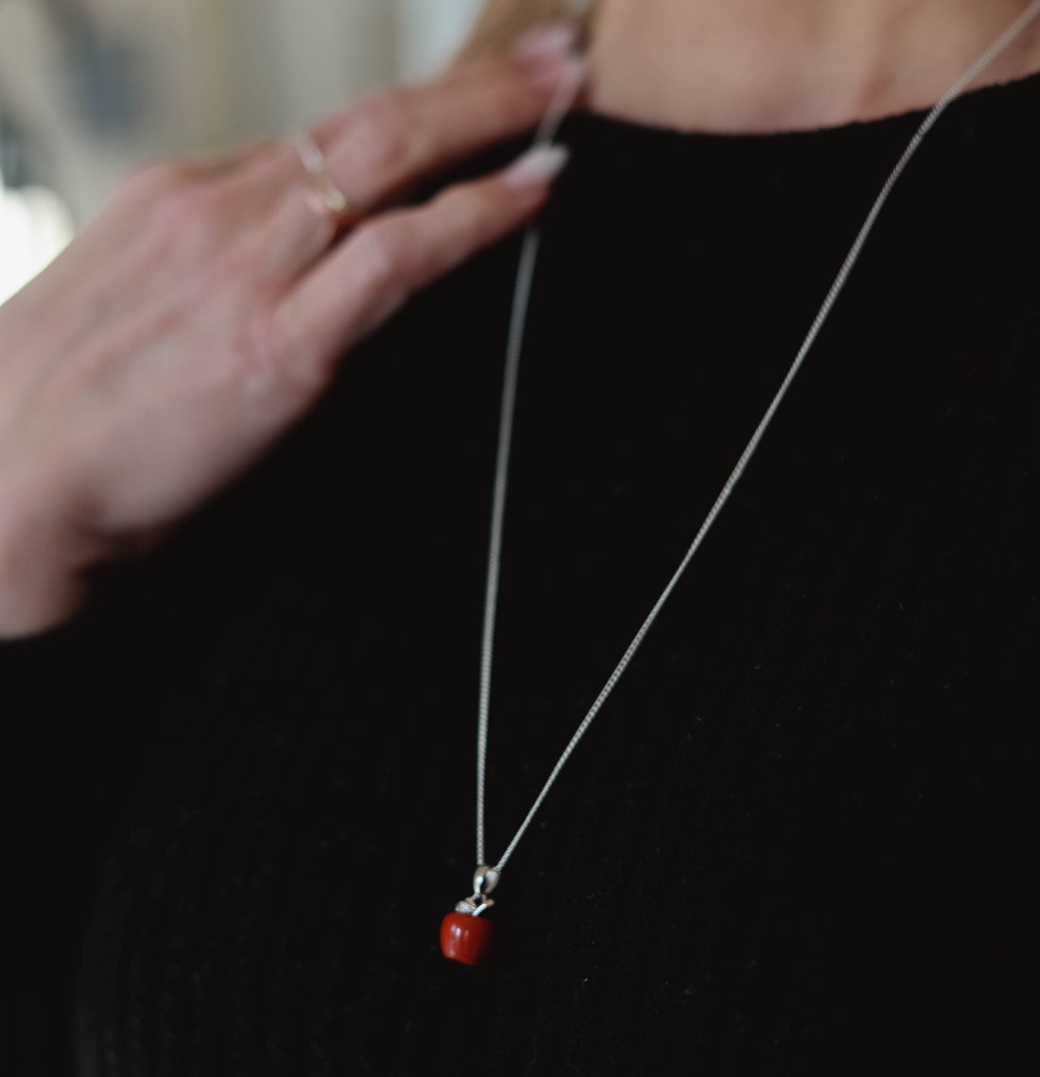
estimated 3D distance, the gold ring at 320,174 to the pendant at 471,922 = 7 inches.
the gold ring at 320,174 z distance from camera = 13 inches.
